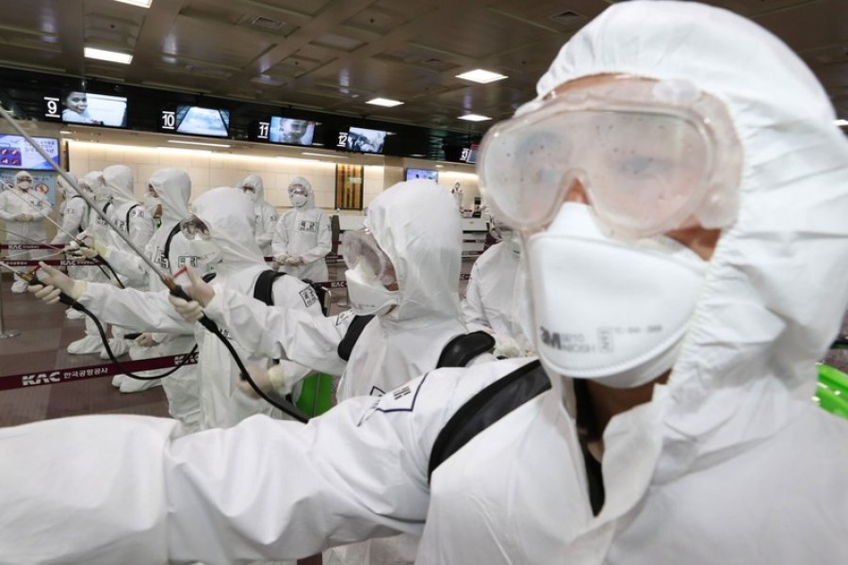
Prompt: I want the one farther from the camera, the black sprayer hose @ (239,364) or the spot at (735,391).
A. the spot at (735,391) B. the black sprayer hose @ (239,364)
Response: B

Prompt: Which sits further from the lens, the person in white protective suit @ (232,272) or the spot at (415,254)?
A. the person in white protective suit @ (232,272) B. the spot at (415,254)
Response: A

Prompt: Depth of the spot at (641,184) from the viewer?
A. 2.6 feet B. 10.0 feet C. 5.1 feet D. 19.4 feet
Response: A

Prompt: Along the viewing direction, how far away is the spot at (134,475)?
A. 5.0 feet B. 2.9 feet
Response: B

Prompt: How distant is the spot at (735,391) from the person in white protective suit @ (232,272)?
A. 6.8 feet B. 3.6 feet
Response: A

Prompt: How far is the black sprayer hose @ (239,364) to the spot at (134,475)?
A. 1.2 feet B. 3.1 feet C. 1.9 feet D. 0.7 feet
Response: B

